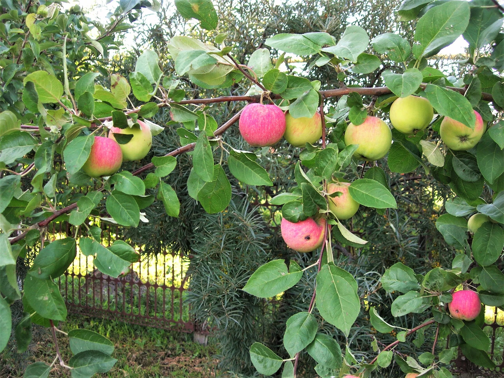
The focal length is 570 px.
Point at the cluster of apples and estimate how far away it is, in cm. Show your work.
Location: (117, 151)
Opposite edges: (82, 170), (150, 131)
Span in pixels = sqrt((150 - 82)^2 + (170 - 131)^2) = 78 px
Real span: about 11.7 cm
Depth = focal length * real span / span in pixels = 570 * 11.7 / 78 = 85.5 cm
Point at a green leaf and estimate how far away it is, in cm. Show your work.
Location: (337, 297)
Opposite edges: (328, 263), (347, 335)
Span in pixels = sqrt((347 - 328)^2 + (335 - 263)^2) = 74 px
Real span: about 9.8 cm
Depth = focal length * real span / span in pixels = 570 * 9.8 / 74 = 75.5 cm
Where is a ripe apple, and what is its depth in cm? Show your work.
Location: (262, 124)
Opposite edges: (238, 124), (284, 125)
Span in pixels = sqrt((284 - 238)^2 + (125 - 124)^2) = 46 px
Real span: about 7.2 cm
Depth = focal length * real span / span in pixels = 570 * 7.2 / 46 = 89.2 cm
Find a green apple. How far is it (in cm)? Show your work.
Location: (369, 138)
Opposite edges: (345, 135), (391, 141)
Span in pixels = sqrt((391 - 345)^2 + (141 - 135)^2) = 46 px
Real span: about 7.4 cm
Depth = focal length * real span / span in pixels = 570 * 7.4 / 46 = 91.7 cm
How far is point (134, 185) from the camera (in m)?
0.82
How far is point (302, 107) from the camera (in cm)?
82.2
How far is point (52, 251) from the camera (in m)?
0.81
